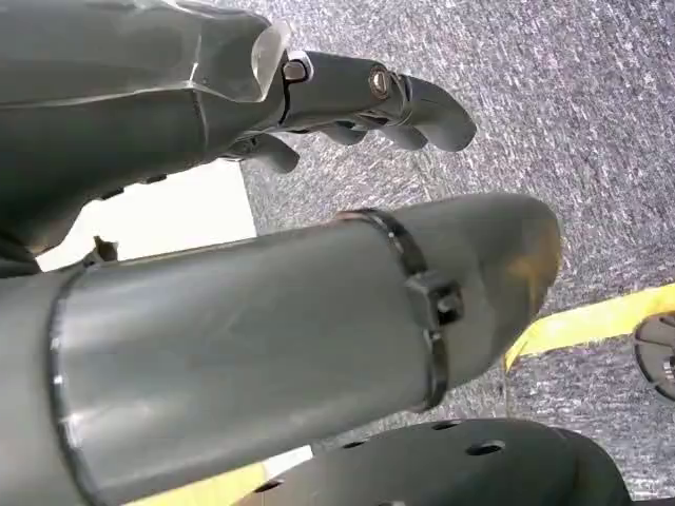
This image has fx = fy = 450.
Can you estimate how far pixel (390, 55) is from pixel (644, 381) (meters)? 0.59 m
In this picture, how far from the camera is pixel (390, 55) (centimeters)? 74 cm
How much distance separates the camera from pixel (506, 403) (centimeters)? 65 cm
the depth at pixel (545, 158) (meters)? 0.57 m
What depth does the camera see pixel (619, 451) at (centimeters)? 54 cm
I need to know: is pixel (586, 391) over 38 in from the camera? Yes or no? no
